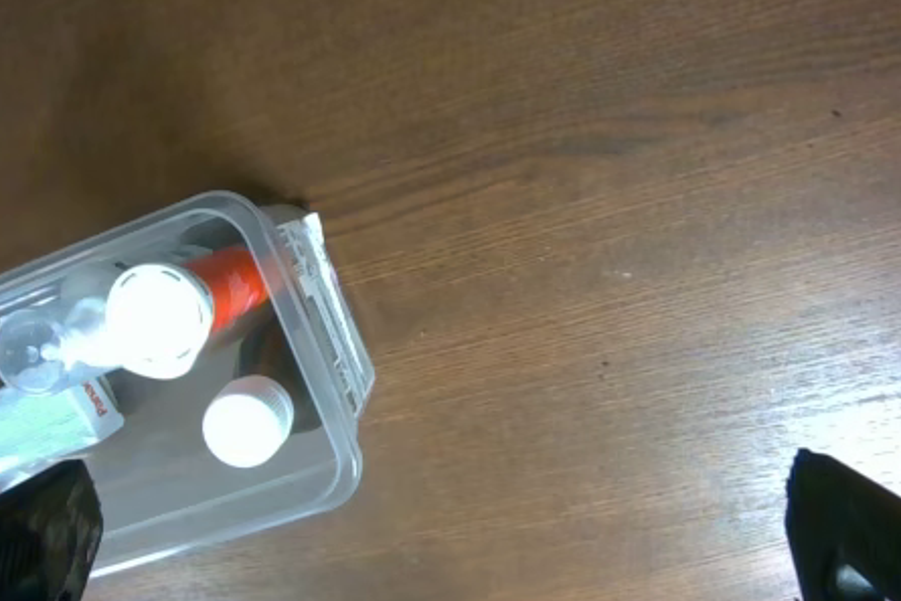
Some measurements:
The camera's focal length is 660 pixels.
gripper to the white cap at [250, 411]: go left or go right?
left

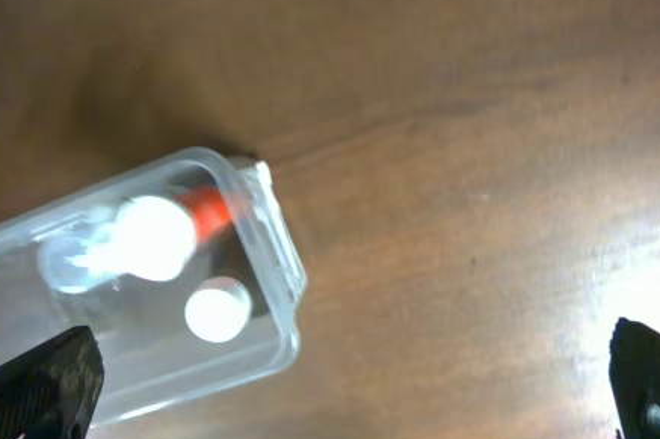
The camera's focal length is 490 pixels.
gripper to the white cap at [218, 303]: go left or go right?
left

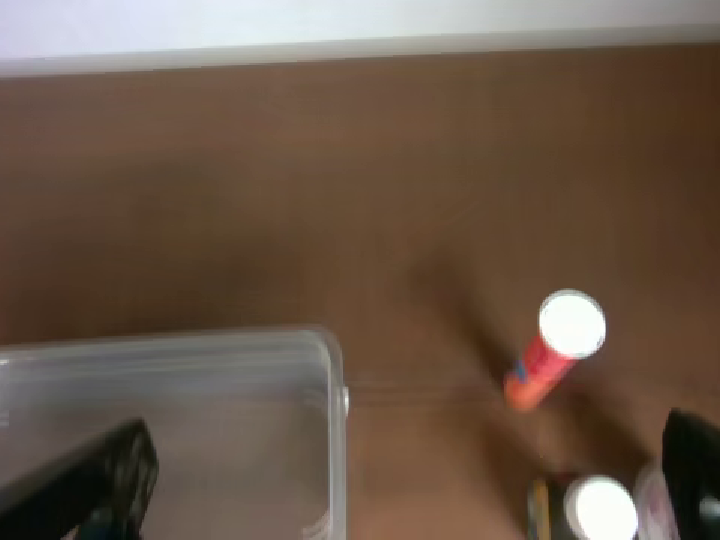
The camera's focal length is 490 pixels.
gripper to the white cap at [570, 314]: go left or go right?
right

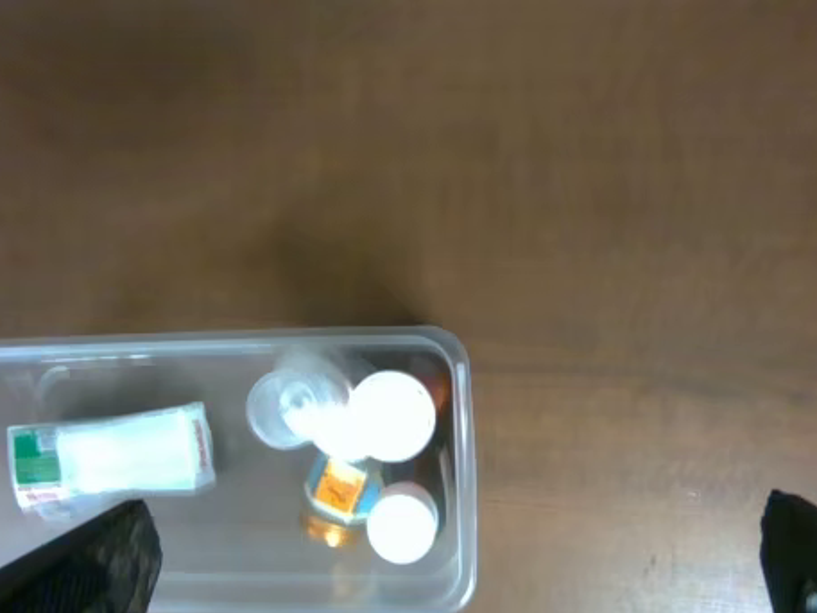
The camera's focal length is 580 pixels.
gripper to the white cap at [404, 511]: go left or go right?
left

